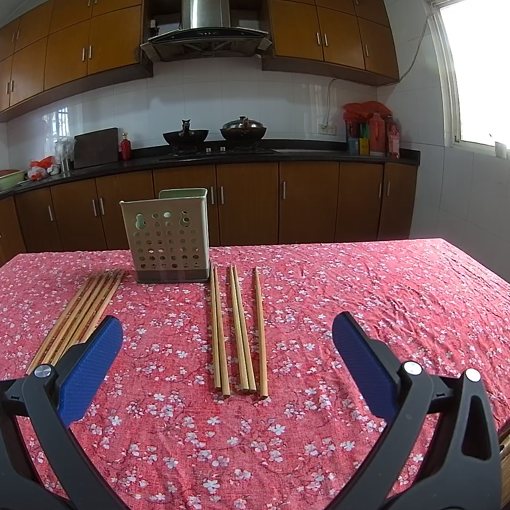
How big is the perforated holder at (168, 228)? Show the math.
True size ≈ 15.5 cm
Opposite edges: (163, 190), (166, 282)
Size in pixels = √((166 - 163)² + (282 - 190)²) = 92 px
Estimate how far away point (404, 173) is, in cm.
151.3
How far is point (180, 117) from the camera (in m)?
1.816
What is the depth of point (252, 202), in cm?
154.4
